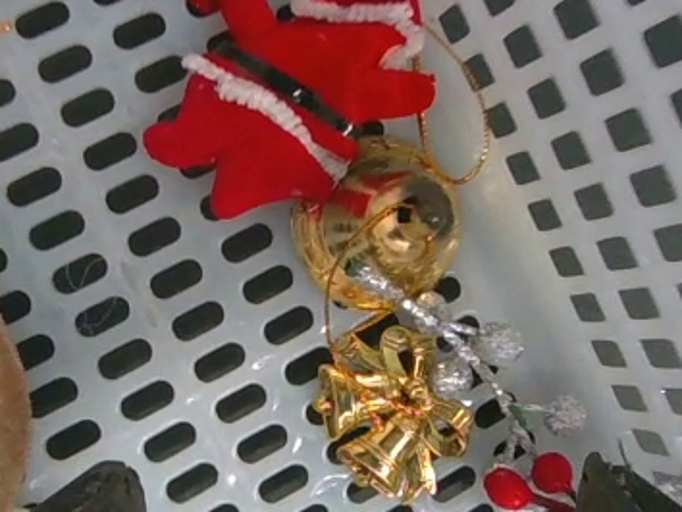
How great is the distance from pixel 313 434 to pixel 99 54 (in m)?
0.09

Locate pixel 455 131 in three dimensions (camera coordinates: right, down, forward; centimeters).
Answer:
(2.4, -2.6, 15.7)

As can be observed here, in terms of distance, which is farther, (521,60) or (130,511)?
(521,60)

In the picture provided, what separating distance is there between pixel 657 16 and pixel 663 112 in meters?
0.01

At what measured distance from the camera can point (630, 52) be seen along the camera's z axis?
0.381ft

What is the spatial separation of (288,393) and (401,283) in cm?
3.4

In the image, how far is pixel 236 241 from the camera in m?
0.15

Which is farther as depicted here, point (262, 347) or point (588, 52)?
point (262, 347)

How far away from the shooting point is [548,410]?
0.512 feet

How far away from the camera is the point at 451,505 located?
0.16m

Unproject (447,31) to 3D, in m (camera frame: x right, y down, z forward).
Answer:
(0.021, -0.044, 0.148)

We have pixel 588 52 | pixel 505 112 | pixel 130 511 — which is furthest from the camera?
pixel 505 112

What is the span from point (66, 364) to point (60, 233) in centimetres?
2.5

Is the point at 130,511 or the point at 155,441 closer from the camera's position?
the point at 130,511

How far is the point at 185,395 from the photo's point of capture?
0.502ft

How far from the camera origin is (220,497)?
154 mm

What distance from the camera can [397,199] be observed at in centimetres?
13.6

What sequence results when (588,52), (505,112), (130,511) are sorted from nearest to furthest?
(130,511), (588,52), (505,112)

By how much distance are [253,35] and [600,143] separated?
2.65 inches

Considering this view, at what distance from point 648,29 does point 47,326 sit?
0.12 meters

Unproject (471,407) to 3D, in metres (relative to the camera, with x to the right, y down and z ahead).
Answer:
(0.028, 0.032, 0.161)

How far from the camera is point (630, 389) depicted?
15.0cm

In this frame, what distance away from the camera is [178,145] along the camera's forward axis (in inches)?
5.73
